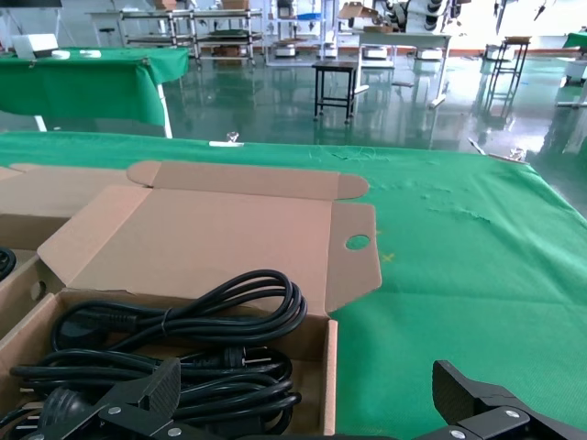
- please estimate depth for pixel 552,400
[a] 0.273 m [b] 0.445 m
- a
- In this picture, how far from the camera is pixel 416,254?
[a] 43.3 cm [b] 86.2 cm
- a
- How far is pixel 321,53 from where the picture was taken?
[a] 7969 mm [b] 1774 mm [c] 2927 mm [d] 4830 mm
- d
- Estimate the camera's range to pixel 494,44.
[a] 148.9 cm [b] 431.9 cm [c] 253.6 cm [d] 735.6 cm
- b
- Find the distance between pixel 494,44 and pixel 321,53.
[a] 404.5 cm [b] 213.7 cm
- b
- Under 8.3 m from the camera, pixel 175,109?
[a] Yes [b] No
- a
